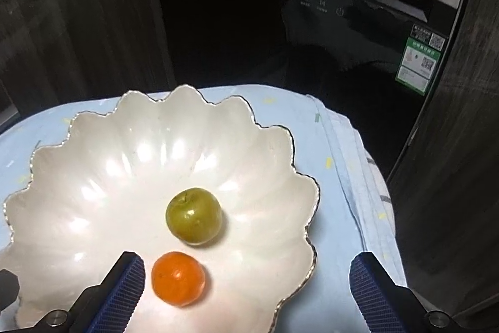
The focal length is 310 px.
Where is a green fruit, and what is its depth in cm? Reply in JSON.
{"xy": [193, 216], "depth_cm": 24.6}
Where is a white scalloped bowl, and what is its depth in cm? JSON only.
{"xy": [96, 198], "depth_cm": 30.4}
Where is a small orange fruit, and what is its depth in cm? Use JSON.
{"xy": [177, 274], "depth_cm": 22.2}
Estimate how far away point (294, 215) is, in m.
0.24
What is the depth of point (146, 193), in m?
0.31
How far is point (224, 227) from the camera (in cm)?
28.3
